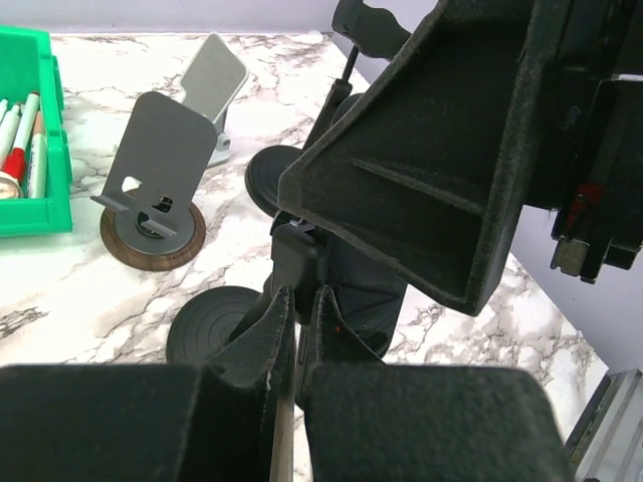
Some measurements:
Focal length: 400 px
Work out how far pixel <62, 295> is from the camera's viewpoint.
A) 80 mm
B) 316 mm
C) 626 mm
D) 159 mm
B
How far would I have to move to get from pixel <608, 349> to pixel <529, 58> in a straight line?
A) 654 mm
B) 1113 mm
A
Give me the range from the camera to pixel <608, 349>.
A) 1986 mm
B) 567 mm
C) 1061 mm
B
Does pixel <276, 344> lie farther from the camera than pixel <433, 332>?
A) No
B) Yes
A
depth from camera for pixel <297, 266>
A) 72 mm
B) 140 mm
C) 271 mm
B
Need depth of pixel <529, 58> from the camera.
A) 65 mm
B) 545 mm
C) 269 mm
D) 132 mm
A
Give me the range from the camera to pixel <595, 443>.
A) 462 mm
B) 292 mm
A
dist pixel <297, 266> to pixel <433, 332>?
A) 139 mm
B) 87 mm
C) 350 mm
D) 220 mm
C
